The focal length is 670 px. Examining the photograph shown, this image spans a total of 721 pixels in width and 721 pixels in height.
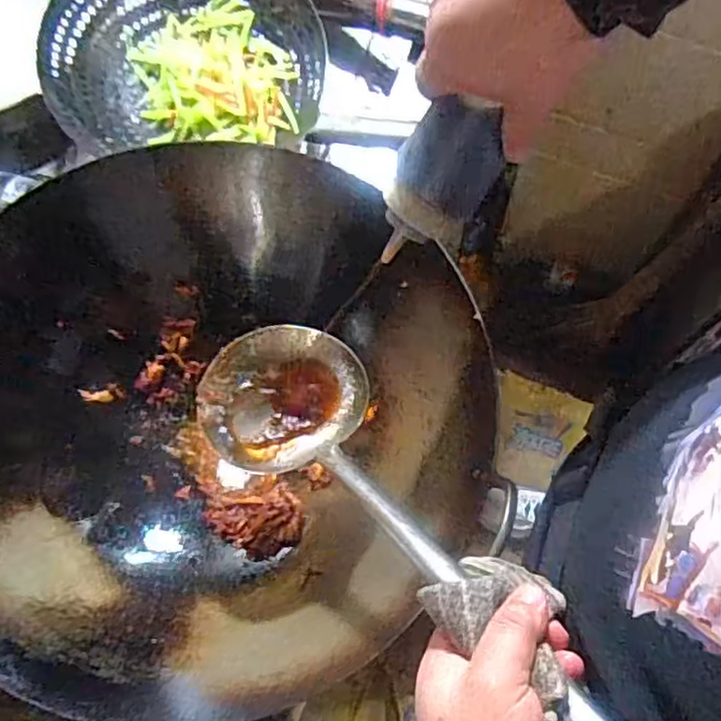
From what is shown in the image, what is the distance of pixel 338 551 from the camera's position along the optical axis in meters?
0.580

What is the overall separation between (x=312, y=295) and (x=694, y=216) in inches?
30.13

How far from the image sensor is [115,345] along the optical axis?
0.671m

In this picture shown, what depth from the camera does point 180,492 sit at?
65.4 cm

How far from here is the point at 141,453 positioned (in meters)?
0.663

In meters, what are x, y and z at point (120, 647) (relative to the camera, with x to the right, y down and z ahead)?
(-0.191, 0.229, 0.525)

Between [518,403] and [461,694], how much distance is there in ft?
3.844

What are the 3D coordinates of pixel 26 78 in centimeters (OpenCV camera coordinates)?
(-41.2, -34.3, 94.0)

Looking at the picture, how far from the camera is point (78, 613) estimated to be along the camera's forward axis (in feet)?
1.786

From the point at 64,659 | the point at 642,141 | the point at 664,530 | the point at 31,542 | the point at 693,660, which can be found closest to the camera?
the point at 693,660

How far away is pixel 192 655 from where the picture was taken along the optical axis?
0.521 meters

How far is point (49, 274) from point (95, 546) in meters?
0.243

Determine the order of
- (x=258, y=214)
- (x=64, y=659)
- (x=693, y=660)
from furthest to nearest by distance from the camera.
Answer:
(x=258, y=214) → (x=64, y=659) → (x=693, y=660)

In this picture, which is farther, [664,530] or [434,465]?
[434,465]

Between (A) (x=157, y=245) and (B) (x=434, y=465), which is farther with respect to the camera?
(A) (x=157, y=245)

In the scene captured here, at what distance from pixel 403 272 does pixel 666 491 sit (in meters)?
0.360

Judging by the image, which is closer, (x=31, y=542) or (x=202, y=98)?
(x=31, y=542)

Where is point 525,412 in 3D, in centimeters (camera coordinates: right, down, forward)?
(35.1, 11.3, 140.2)

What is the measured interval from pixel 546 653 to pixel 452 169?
294mm

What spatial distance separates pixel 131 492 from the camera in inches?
25.31

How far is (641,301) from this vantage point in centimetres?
129.9

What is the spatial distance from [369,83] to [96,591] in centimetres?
69.7

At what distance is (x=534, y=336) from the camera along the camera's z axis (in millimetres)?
1439
